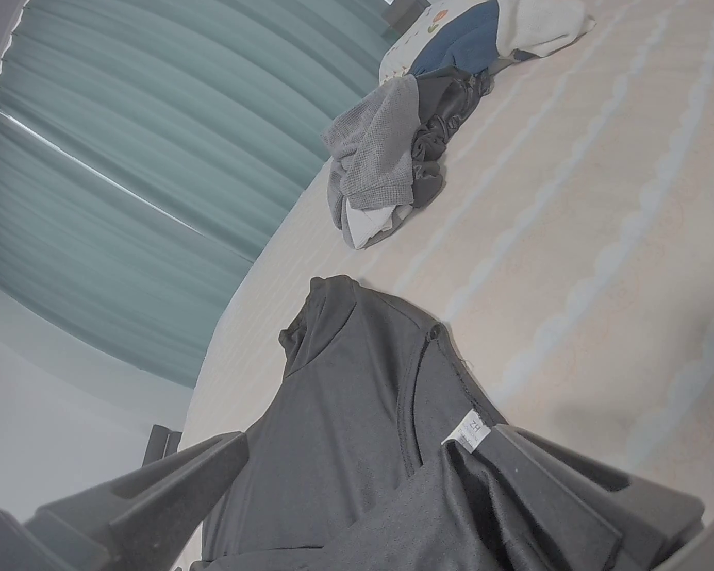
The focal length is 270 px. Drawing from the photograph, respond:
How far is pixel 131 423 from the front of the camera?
5.503ft

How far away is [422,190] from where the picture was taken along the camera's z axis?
0.30 meters

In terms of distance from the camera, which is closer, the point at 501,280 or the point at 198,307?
the point at 501,280

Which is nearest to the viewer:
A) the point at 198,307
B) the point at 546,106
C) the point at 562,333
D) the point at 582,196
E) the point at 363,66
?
the point at 562,333

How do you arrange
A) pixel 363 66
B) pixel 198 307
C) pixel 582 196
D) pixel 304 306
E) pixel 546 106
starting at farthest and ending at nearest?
pixel 198 307
pixel 363 66
pixel 304 306
pixel 546 106
pixel 582 196

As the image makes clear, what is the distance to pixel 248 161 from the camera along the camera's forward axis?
1.38 meters

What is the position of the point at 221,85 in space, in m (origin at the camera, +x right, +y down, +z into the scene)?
(-0.706, -1.050, 1.120)

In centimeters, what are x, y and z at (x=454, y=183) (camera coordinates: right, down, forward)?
(11.1, -11.7, 28.5)

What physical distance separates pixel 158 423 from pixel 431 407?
270.2 cm

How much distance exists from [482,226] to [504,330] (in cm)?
10.2

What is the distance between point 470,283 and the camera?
20.2cm

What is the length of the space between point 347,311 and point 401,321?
0.289 feet

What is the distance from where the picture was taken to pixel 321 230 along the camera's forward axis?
62.1cm

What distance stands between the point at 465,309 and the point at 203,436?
0.80m

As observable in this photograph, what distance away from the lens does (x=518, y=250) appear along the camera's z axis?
0.18 m

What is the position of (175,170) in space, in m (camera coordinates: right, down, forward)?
(-1.046, -0.674, 1.306)

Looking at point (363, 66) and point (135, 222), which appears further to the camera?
point (135, 222)

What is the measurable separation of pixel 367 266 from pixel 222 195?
1.46 meters

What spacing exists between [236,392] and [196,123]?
1.42 metres

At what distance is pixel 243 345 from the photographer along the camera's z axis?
72.0 cm

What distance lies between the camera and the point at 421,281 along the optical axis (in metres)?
0.25

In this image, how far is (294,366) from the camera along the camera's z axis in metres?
0.35

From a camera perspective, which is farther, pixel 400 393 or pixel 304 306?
pixel 304 306
